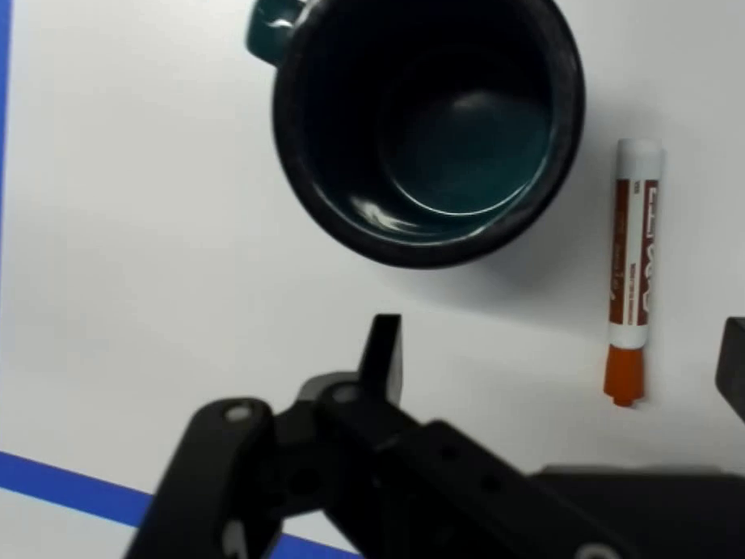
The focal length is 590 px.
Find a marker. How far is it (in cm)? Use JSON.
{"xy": [633, 273], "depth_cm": 26.1}
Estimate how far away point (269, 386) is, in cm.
31.6
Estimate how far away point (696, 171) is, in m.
0.26
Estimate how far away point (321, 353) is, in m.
0.31
